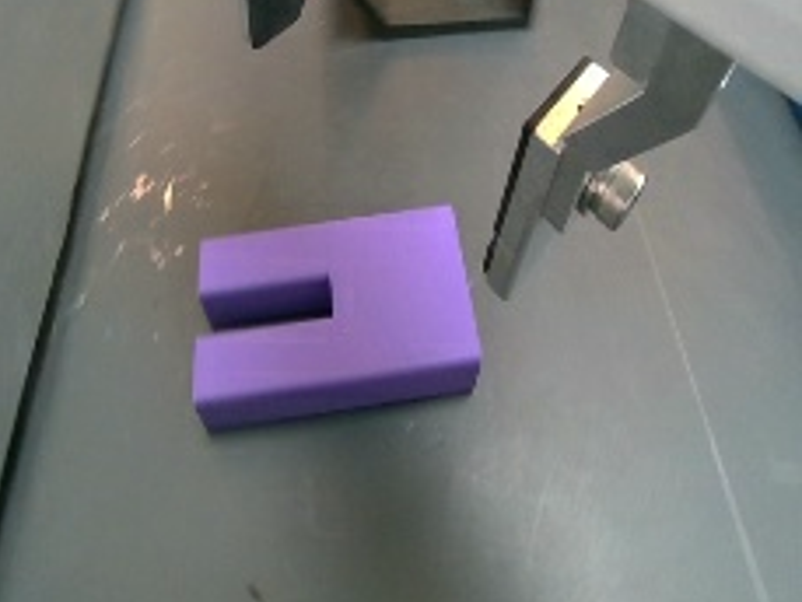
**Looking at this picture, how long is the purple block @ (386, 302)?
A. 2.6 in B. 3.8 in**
B. 3.8 in

